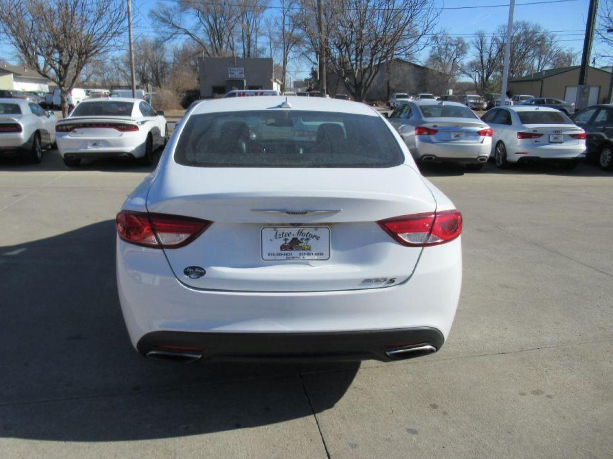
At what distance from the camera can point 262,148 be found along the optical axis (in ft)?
10.9

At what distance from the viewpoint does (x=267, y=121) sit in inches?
146

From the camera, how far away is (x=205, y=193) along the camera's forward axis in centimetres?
256

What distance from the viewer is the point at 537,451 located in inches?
103

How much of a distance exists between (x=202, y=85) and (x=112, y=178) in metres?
41.3

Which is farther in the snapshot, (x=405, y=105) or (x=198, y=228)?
(x=405, y=105)

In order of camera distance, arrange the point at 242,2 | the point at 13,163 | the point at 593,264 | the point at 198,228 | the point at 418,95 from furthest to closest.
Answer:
the point at 242,2 → the point at 418,95 → the point at 13,163 → the point at 593,264 → the point at 198,228

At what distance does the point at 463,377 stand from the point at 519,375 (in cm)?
37

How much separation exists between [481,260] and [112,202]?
18.0 ft

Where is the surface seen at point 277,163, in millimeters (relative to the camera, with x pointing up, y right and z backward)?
(379, -164, -3029)

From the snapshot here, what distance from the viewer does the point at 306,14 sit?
827 inches

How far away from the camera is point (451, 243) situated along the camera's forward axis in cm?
278

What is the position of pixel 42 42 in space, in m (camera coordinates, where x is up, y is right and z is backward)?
(6.40, -9.02, -18.14)

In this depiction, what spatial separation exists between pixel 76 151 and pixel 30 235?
5421 millimetres

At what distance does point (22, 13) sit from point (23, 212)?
45.8 feet

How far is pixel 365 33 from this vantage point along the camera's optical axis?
1678 centimetres

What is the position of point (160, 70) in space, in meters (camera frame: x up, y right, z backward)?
(23.25, -21.33, -77.61)

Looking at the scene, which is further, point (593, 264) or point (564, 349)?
point (593, 264)

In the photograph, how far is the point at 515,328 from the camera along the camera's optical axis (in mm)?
4013

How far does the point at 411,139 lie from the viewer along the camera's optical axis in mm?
11723

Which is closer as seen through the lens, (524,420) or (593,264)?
(524,420)

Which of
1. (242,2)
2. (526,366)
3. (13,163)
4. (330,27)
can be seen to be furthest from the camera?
(242,2)

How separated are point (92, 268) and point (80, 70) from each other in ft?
56.2
